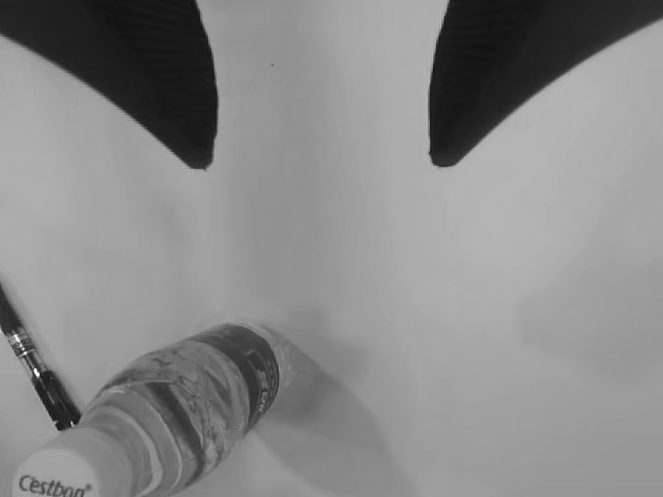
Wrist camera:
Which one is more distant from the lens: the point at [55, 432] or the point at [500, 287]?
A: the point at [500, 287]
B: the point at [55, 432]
B
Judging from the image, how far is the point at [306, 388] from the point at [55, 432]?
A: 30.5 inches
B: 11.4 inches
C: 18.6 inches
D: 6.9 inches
D
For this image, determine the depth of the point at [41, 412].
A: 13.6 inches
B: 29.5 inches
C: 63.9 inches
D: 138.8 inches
A
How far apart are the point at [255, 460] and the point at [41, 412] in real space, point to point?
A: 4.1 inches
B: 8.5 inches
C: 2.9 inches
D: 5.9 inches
D
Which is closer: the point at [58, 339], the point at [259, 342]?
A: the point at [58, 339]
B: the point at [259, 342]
B
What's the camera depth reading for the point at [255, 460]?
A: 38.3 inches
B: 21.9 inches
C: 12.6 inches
C
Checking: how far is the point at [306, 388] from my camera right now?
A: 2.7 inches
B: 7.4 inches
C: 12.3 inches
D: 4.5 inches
C
